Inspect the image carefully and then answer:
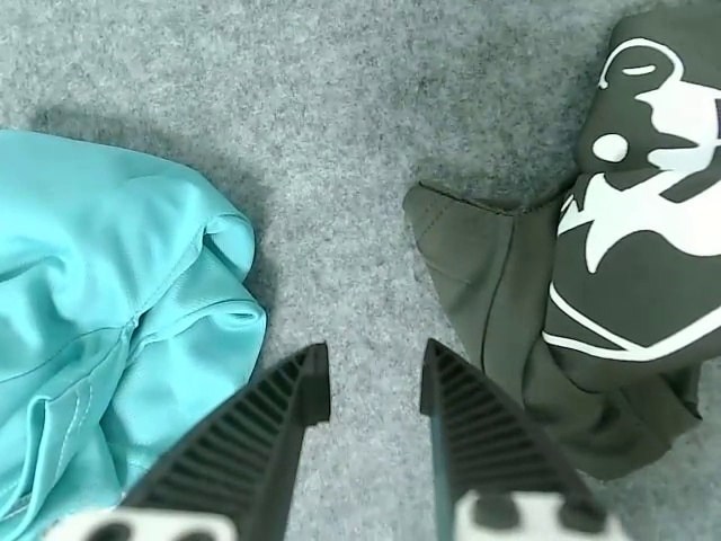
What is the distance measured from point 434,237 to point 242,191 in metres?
0.091

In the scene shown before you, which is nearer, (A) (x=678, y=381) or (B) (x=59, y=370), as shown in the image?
(B) (x=59, y=370)

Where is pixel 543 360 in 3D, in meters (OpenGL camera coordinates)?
(0.069, -0.033, -0.189)

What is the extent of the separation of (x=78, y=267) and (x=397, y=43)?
0.160m

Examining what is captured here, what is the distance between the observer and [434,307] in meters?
0.236

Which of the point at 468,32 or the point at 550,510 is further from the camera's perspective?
the point at 468,32

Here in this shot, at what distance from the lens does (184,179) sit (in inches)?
8.33

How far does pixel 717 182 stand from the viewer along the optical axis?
0.504ft

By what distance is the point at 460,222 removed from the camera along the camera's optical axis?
0.227 meters

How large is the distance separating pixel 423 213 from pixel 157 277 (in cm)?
11.6

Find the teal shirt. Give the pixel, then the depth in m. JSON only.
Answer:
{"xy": [101, 282], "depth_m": 0.194}

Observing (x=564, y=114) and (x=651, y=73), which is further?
(x=564, y=114)

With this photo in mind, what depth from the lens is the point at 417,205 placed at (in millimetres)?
230

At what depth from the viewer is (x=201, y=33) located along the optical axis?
22.9cm

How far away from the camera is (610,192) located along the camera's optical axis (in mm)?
173

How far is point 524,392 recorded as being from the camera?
7.75 inches

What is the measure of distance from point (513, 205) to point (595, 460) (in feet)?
0.369

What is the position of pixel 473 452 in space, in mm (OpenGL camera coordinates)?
(21, -32, -91)
